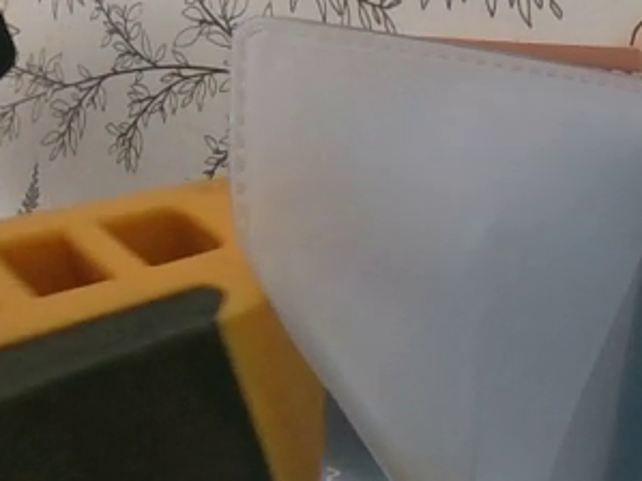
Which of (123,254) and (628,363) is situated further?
(628,363)

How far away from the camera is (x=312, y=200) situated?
3.25 inches

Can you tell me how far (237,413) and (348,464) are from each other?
6.0cm

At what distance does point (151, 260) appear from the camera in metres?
0.094

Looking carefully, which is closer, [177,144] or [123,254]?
[123,254]

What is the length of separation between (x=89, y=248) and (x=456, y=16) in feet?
0.225

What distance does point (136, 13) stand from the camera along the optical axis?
17.2 centimetres

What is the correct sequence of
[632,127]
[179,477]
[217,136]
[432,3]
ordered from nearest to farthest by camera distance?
1. [179,477]
2. [632,127]
3. [432,3]
4. [217,136]

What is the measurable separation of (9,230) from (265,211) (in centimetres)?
2.4

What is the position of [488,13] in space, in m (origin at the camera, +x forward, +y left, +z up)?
(0.123, -0.025, 0.034)

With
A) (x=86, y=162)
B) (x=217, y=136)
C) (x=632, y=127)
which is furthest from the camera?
(x=86, y=162)

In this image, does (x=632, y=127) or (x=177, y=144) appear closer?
(x=632, y=127)

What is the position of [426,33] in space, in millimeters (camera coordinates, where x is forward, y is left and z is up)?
(131, -16, 32)

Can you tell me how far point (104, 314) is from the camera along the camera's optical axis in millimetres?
75

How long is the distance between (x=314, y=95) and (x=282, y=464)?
0.127 feet

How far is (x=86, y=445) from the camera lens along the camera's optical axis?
72 mm

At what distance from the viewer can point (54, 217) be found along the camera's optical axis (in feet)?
0.291

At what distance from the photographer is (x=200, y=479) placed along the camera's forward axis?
83mm

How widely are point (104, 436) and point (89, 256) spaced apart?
0.019 m

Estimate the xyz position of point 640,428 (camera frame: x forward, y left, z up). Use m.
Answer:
(0.107, -0.042, -0.025)

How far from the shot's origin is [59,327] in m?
0.073

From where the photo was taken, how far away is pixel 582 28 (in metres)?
0.114
